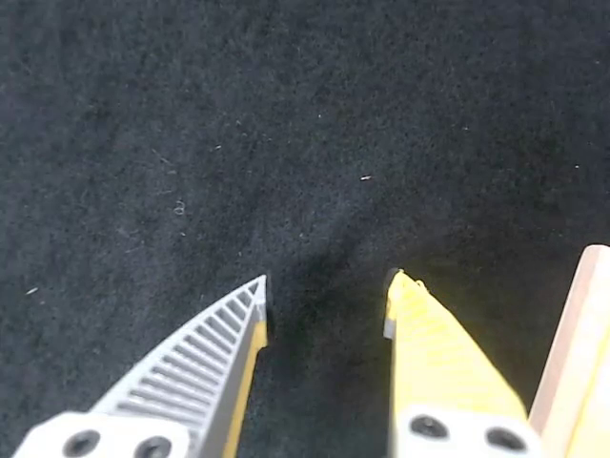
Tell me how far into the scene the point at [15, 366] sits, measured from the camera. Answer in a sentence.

Its depth is about 0.142 m.

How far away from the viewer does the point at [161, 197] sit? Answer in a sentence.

It's roughly 0.149 m from the lens.

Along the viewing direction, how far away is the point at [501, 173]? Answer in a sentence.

Its depth is about 0.155 m.

